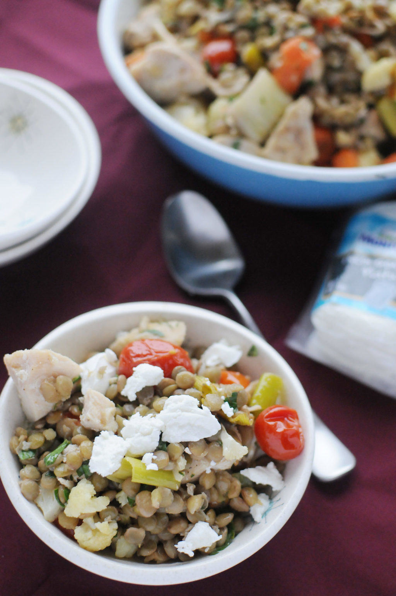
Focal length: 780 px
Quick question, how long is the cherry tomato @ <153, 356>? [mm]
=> approx. 28 mm
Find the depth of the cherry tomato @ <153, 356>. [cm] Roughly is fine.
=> approx. 31 cm
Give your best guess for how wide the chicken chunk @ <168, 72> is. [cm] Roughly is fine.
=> approx. 3 cm
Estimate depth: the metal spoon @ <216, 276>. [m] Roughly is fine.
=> approx. 0.39 m
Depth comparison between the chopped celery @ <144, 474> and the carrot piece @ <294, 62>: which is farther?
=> the carrot piece
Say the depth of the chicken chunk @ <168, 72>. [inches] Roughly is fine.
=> approx. 15 in
